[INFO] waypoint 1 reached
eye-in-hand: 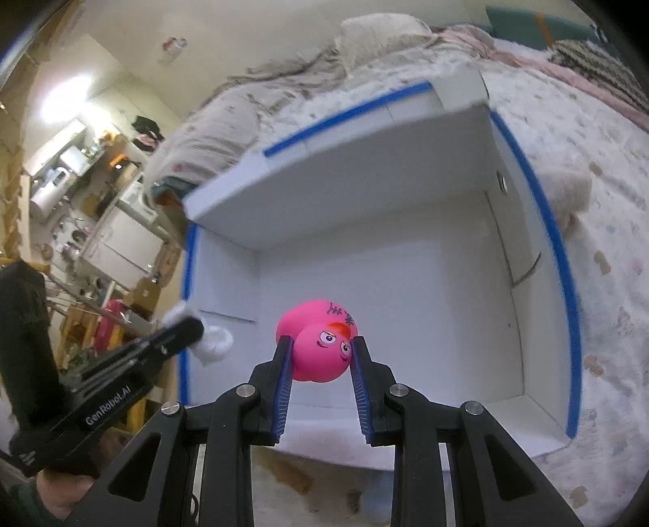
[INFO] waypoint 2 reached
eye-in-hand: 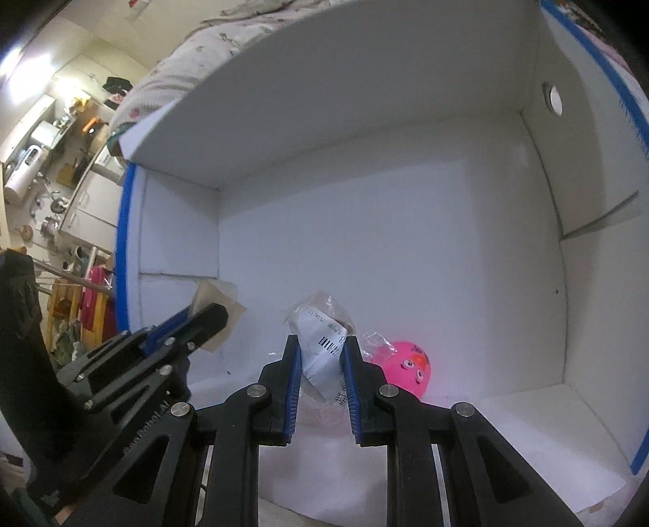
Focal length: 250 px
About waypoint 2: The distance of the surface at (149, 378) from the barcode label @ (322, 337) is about 9 cm.
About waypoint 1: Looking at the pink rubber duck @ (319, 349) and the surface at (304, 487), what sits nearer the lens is the pink rubber duck @ (319, 349).
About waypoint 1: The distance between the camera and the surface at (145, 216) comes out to 221 cm.
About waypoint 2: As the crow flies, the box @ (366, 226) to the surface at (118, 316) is 22 cm.
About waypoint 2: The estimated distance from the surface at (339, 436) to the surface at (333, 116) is 25 cm.
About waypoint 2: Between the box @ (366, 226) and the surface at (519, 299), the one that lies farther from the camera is the box @ (366, 226).
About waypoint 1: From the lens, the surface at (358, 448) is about 14 cm away.
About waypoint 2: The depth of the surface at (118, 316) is 15 cm.
